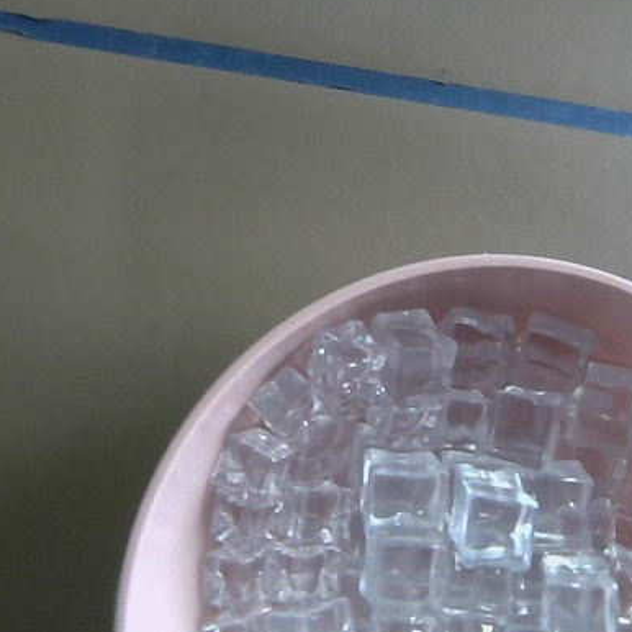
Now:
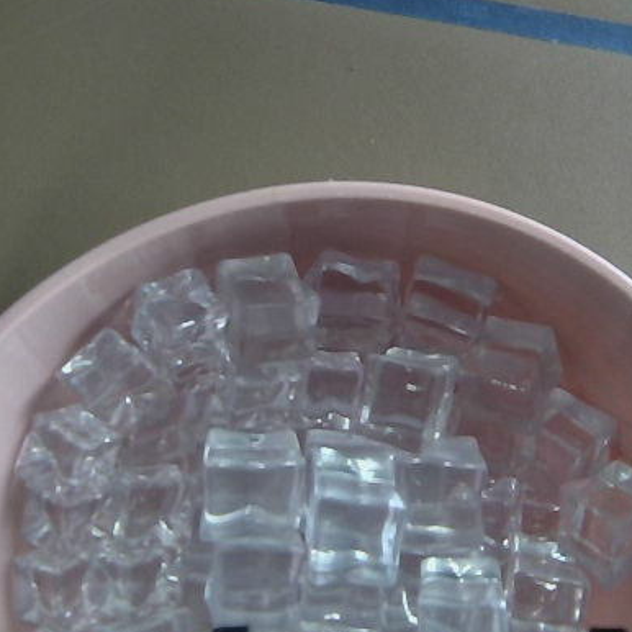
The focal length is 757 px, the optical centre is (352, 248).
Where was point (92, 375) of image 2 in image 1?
[276, 404]
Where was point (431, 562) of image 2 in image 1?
[549, 558]
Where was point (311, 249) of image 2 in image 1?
[443, 306]
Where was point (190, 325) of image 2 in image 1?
[354, 365]
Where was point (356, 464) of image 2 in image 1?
[490, 475]
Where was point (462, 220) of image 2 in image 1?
[580, 283]
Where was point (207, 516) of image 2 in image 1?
[371, 518]
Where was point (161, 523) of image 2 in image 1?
[323, 527]
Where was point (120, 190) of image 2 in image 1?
[274, 257]
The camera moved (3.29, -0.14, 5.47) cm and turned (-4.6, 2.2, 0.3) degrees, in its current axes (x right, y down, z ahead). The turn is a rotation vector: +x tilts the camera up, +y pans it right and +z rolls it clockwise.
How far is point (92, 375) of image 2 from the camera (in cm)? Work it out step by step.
In image 1: (276, 404)
Lens distortion: small
Without the rotation = (276, 404) rotated by (4.6, -2.2, -0.3) degrees = (248, 343)
Parallax in x = 248 - 92 = 156 px
Pixels from centre = 248 - 352 = -104 px
Depth = (focal length × move right - pixels from centre × move ahead) / parallax = (757 × 3.29 - (-104) × 5.47) / 156 = (2490.53 - (-568.88)) / 156 = 3059.41 / 156 = 19.6 cm
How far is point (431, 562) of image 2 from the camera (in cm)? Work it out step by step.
In image 1: (549, 558)
Lens distortion: small
Without the rotation = (549, 558) rotated by (4.6, -2.2, -0.3) degrees = (514, 486)
Parallax in x = 514 - 431 = 83 px
Pixels from centre = 514 - 352 = 162 px
Depth = (focal length × move right - pixels from centre × move ahead) / parallax = (757 × 3.29 - 162 × 5.47) / 83 = (2490.53 - 886.14) / 83 = 1604.39 / 83 = 19.3 cm
